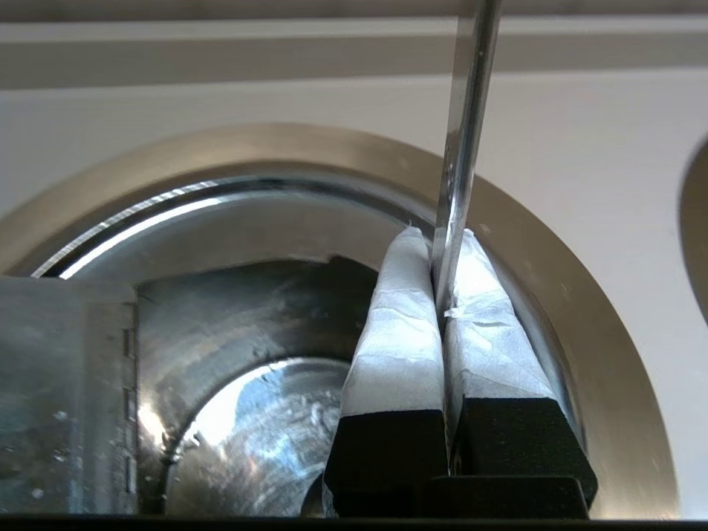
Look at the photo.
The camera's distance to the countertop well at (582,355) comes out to 198 millimeters.
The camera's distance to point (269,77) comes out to 278 millimeters.
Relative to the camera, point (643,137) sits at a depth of 276 millimeters.
